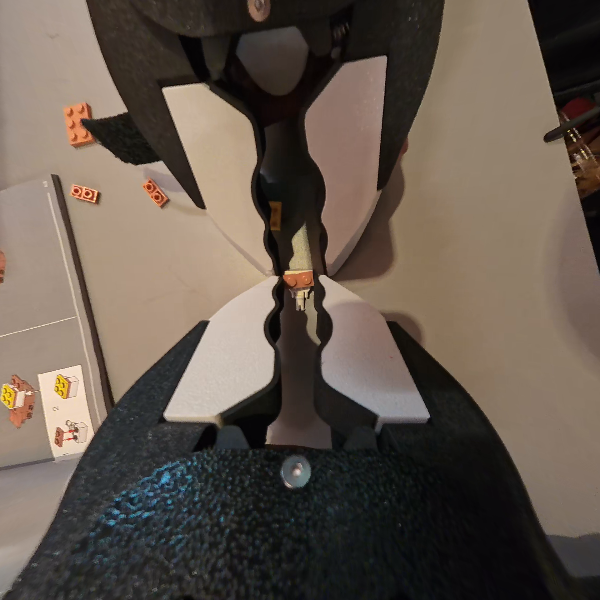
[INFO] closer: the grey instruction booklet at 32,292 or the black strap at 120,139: the black strap
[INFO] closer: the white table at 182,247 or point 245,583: point 245,583
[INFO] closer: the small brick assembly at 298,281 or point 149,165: the small brick assembly at 298,281
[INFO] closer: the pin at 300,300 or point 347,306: point 347,306
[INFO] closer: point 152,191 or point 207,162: point 207,162
